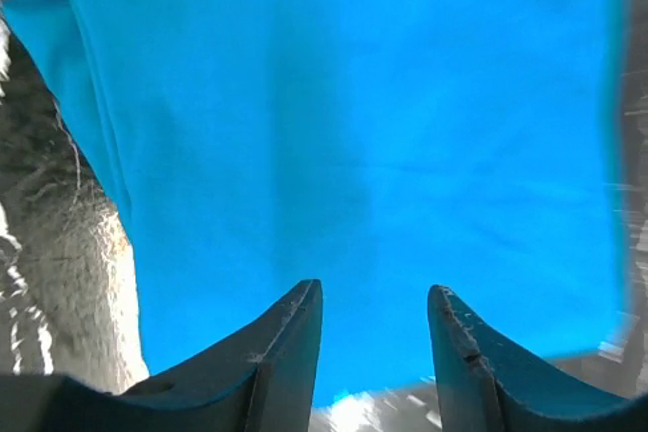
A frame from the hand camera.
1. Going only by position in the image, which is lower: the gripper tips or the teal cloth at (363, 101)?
The gripper tips.
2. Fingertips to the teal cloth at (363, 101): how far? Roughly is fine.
9 cm.
